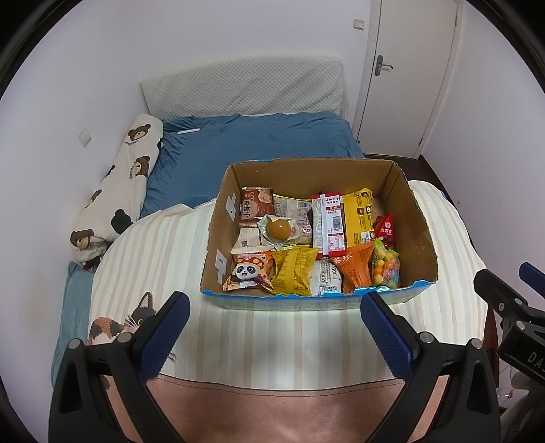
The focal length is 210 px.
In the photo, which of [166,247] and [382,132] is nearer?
[166,247]

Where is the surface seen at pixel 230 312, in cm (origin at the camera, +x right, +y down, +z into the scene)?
(-7.2, 13.7, 33.7)

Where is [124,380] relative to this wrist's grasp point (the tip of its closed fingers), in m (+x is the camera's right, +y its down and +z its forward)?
(-0.048, 0.013, -0.089)

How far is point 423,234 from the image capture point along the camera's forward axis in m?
0.27

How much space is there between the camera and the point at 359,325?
0.30 metres

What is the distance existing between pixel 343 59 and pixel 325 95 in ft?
1.11

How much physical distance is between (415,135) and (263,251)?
2.15m

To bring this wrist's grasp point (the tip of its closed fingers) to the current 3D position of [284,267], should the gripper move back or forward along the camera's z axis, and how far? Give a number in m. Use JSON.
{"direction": "forward", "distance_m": 0.194}

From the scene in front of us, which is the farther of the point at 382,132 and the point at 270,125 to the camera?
the point at 382,132

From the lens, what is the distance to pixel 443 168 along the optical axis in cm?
148.2

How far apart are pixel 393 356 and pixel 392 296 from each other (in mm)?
220

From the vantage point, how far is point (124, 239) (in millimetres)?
415

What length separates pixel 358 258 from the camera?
31.5cm

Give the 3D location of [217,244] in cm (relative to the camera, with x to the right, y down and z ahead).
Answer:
(-8.7, 1.9, 32.2)

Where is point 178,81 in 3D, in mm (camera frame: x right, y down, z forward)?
(-671, -1074, 1097)

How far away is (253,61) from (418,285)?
1.51m

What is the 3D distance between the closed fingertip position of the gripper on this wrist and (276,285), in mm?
199

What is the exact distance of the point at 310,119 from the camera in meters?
1.28

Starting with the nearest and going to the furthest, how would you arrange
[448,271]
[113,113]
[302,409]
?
[302,409] < [448,271] < [113,113]

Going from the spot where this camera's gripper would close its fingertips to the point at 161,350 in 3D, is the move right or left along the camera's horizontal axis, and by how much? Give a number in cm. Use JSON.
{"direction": "left", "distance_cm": 4.8}

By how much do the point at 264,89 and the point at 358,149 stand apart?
0.78 meters

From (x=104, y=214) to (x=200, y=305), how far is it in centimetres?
78.0

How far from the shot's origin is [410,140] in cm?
165.6

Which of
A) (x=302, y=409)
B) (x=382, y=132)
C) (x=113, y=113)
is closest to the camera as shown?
(x=302, y=409)

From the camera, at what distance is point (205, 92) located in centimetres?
120.5

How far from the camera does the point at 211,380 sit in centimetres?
27.6

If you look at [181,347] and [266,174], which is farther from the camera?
[266,174]
